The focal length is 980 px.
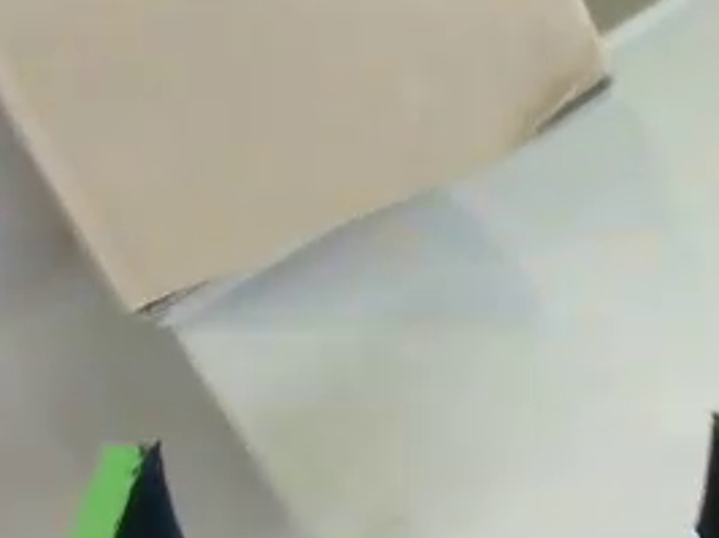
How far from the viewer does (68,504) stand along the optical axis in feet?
1.17

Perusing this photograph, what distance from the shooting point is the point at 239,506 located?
39.2 centimetres

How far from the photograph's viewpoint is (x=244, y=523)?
39.4cm

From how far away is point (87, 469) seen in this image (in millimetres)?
356

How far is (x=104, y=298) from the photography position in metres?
0.35
